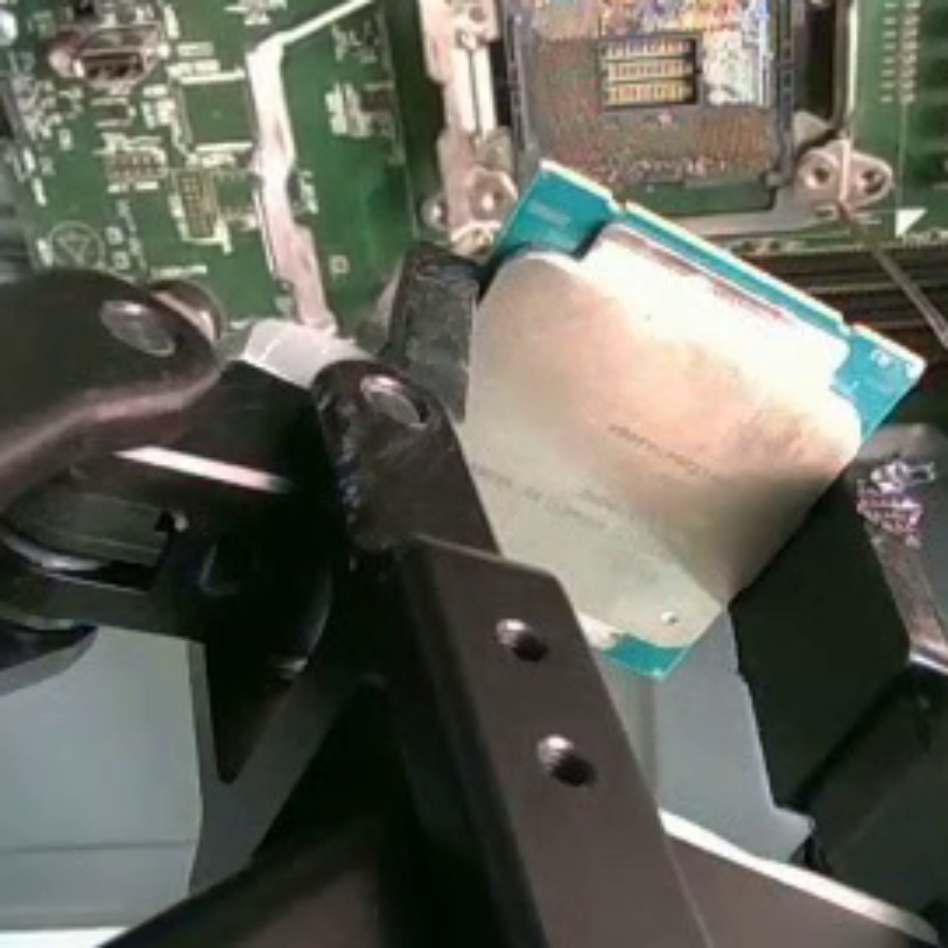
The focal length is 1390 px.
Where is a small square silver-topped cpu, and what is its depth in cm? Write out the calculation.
Location: (634, 460)
Opposite edges: (468, 344), (797, 524)
Size in pixels = √((797 - 468)² + (524 - 344)²) = 375 px
True size ≈ 4.0 cm
Depth = focal length · true size / size in pixels = 1390 · 4.0 / 375 = 14.8 cm
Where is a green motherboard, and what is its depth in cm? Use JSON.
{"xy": [127, 124], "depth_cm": 29.9}
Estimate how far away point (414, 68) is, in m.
0.290
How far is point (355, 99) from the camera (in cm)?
29.4
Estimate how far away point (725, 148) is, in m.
0.296
